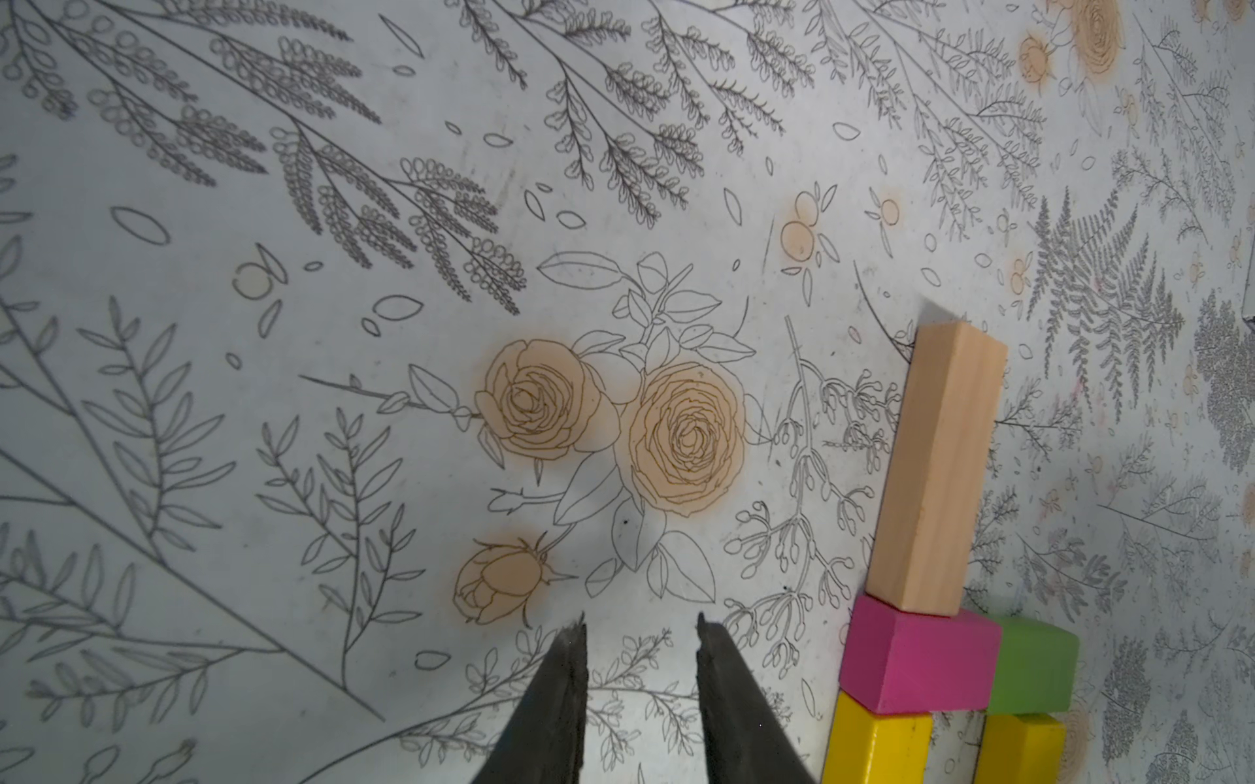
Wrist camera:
What would you say the width of the tan block at (935, 480) is? [centimetres]
Answer:
3.0 cm
Please estimate the real-world length of the tan block at (935, 480), taking its longest visible dimension. [centimetres]
Answer:
8.7 cm
How far off is the green block at (1035, 673) from whoever took this picture? [centimetres]
Answer:
16.9 cm
